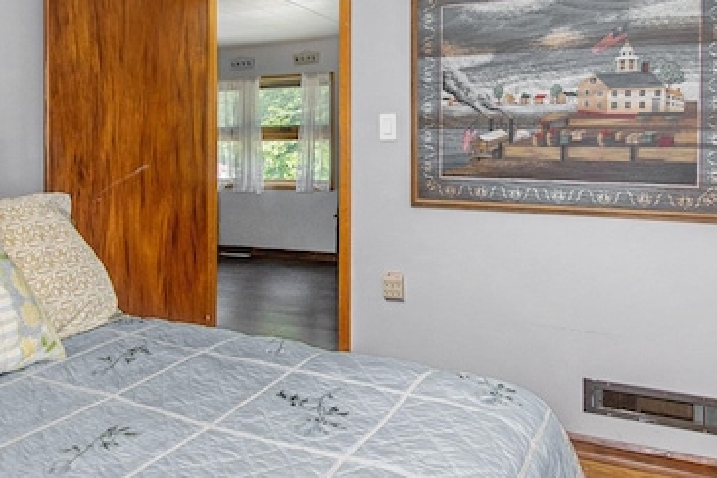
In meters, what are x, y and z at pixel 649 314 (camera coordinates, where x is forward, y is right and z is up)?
(2.48, 1.11, -0.28)

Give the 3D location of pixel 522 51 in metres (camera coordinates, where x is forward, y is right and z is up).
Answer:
(2.54, 0.66, 0.76)

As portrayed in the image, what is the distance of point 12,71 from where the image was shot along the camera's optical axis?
8.13 ft

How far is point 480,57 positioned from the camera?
2.62 meters

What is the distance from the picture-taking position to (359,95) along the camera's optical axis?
290cm

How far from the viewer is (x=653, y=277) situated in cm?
246

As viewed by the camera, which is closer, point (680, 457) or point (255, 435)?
point (255, 435)

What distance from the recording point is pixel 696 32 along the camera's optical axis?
228 cm

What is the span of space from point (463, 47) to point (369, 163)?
0.66 meters

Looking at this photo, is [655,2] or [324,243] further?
[324,243]

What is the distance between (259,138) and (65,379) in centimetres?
591

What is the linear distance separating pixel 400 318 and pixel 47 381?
5.57 feet

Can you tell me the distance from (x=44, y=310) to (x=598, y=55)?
2.11m

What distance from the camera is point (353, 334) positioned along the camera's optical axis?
3.03 meters

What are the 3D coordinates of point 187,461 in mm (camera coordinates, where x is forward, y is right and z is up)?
(1143, -303, -389)

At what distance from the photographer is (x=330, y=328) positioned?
4.49 m

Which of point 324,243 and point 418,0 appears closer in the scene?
point 418,0

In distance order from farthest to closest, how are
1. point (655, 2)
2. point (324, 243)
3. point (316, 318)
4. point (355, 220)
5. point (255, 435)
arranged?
point (324, 243) > point (316, 318) > point (355, 220) > point (655, 2) > point (255, 435)

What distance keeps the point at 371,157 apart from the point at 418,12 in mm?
672

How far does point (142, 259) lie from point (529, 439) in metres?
2.16

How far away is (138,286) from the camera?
9.74 ft

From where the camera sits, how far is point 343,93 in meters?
2.94

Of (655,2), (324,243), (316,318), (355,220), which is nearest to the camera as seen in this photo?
(655,2)
